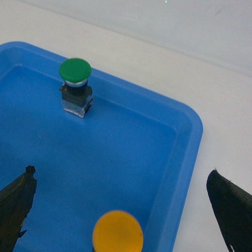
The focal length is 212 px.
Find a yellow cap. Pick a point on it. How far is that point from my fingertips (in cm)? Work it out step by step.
Where the fingertips would meet: at (121, 180), depth ≈ 10.1 cm
Yellow cap: at (118, 233), depth ≈ 15.9 cm
Forward = object depth - fingertip depth = 15.9 - 10.1 = 5.8 cm
Right of the fingertips ≈ 0.3 cm
Down from the fingertips ≈ 5.3 cm
Distance = √(forward² + right² + down²) = √(5.8² + 0.3² + 5.3²) = 7.9 cm
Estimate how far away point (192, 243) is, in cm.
22.7
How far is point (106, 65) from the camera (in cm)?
36.8
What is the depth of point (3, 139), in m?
0.277
